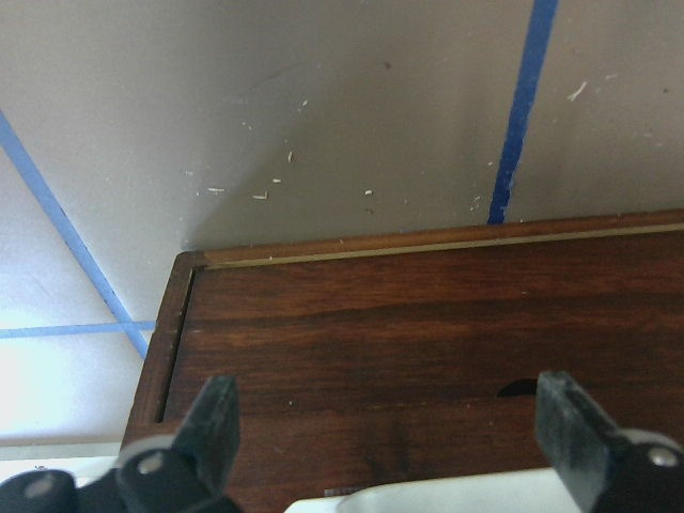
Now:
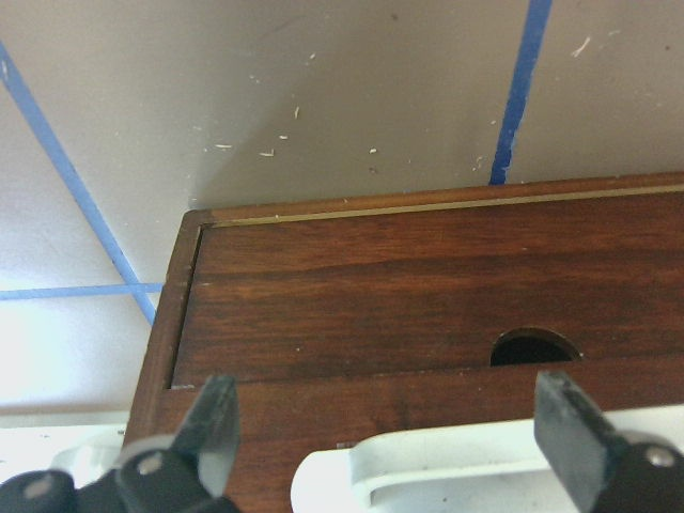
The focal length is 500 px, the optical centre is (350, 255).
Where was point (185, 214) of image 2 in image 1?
[177, 256]
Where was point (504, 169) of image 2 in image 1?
[503, 208]
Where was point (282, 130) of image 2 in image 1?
[275, 174]
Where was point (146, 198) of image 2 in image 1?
[138, 240]
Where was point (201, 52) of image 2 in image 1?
[191, 100]
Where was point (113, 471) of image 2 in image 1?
on the gripper
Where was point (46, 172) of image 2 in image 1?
[36, 216]
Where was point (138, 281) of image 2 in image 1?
[131, 319]
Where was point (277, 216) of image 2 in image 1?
[271, 258]
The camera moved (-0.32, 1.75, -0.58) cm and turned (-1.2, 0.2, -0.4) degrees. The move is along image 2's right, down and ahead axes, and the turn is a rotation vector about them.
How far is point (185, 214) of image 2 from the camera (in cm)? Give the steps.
In image 1: (177, 256)
Lens distortion: small
Without the rotation = (177, 256) rotated by (1.2, -0.2, 0.4) degrees = (175, 244)
Shift in y = 244 − 214 = 30 px
Pixels from centre = 244 − 255 = -11 px
Depth = (focal length × move down − pixels from centre × move ahead) / shift = (500 × 1.75 − (-11) × (-0.58)) / 30 = (875 − 6.38) / 30 = 868.62 / 30 = 29.0 cm
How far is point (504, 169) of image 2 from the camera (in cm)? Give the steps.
In image 1: (503, 208)
Lens distortion: small
Without the rotation = (503, 208) rotated by (1.2, -0.2, 0.4) degrees = (502, 199)
Shift in y = 199 − 169 = 30 px
Pixels from centre = 199 − 255 = -56 px
Depth = (focal length × move down − pixels from centre × move ahead) / shift = (500 × 1.75 − (-56) × (-0.58)) / 30 = (875 − 32.48) / 30 = 842.52 / 30 = 28.1 cm
